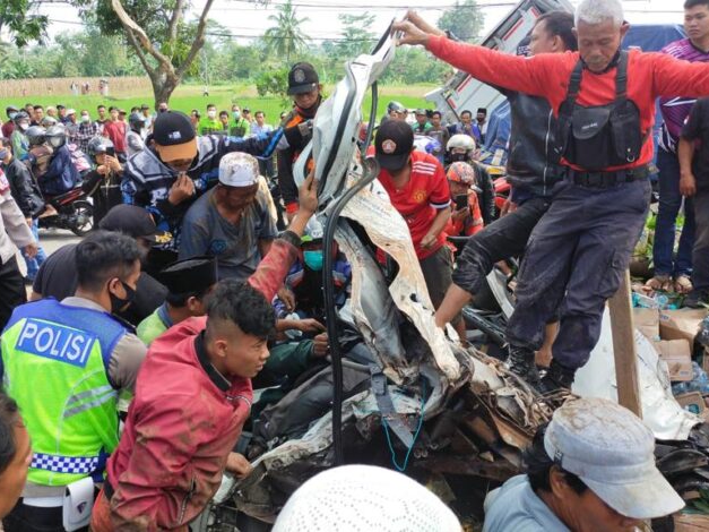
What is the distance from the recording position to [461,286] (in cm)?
325

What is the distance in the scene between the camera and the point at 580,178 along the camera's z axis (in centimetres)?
318

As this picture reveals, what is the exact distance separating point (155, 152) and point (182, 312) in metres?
1.60

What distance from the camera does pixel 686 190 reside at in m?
4.77

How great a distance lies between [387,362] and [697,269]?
3489 mm

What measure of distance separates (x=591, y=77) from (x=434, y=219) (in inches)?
65.4

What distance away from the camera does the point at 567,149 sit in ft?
10.3

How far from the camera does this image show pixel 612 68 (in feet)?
9.90

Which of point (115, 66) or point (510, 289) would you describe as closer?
point (510, 289)

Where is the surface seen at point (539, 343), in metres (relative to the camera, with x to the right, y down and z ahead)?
(0.90, 0.38, 3.30)

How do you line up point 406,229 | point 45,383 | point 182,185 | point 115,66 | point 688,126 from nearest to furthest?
point 45,383 → point 406,229 → point 182,185 → point 688,126 → point 115,66

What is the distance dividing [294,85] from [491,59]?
79.5 inches

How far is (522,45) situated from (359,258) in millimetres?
6453

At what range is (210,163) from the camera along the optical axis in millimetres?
4168

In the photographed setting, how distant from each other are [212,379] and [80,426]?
0.51m

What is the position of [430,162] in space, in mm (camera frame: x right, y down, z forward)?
(513, -701, 4580)

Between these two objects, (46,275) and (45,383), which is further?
(46,275)

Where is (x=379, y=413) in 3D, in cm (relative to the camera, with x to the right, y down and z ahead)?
(9, 55, 252)

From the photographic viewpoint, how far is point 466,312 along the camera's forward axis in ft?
13.4

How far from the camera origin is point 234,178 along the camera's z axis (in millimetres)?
3569

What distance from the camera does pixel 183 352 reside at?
2.12 metres

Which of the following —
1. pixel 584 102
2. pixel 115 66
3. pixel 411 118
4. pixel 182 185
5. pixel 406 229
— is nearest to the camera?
pixel 406 229
